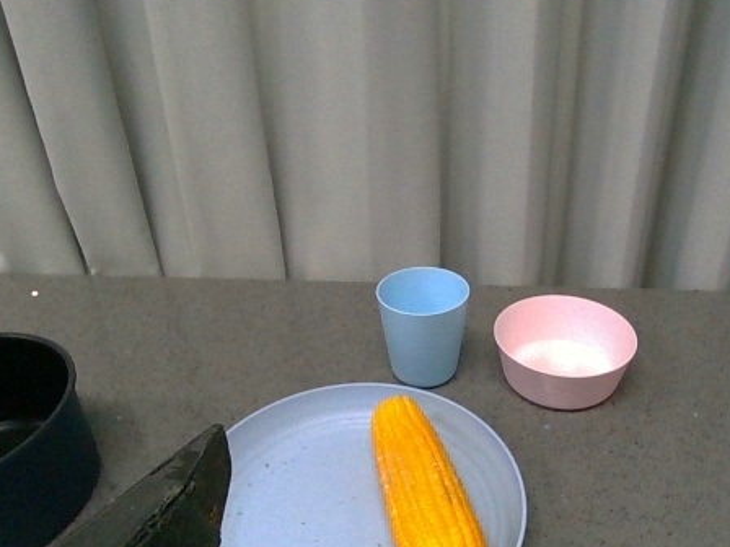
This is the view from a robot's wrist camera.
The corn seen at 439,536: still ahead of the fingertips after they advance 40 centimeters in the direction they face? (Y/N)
N
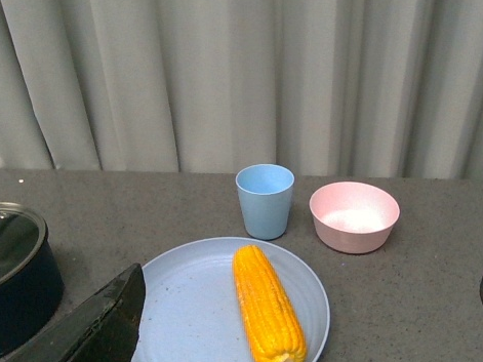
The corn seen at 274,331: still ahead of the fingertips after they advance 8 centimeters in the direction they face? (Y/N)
Y
